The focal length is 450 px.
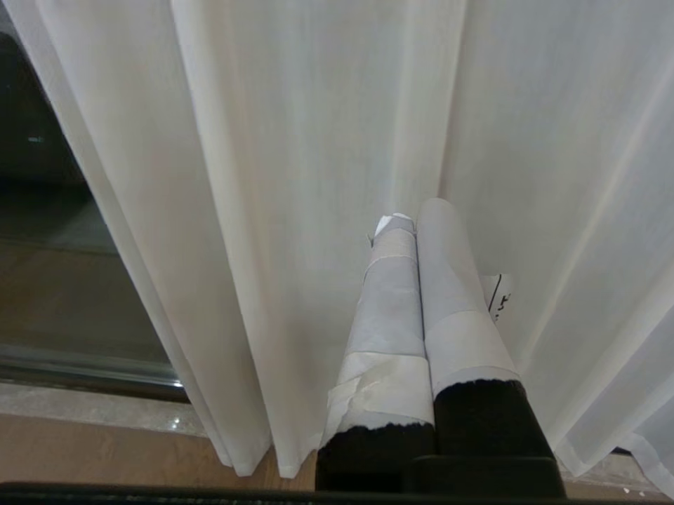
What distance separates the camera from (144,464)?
1179 mm

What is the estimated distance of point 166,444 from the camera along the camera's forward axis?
1.205m

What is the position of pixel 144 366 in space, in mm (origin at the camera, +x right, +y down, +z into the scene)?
(-529, 316, 1293)

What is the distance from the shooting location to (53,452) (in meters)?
1.229

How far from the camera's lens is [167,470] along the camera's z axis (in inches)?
45.70

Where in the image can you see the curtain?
(321,174)

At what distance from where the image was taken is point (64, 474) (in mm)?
1168

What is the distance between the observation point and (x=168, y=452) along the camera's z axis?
3.906 ft

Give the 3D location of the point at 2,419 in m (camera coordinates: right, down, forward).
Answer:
(-0.911, 0.456, 1.310)

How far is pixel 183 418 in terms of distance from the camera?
124.5cm

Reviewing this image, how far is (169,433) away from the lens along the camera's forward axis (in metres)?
1.224
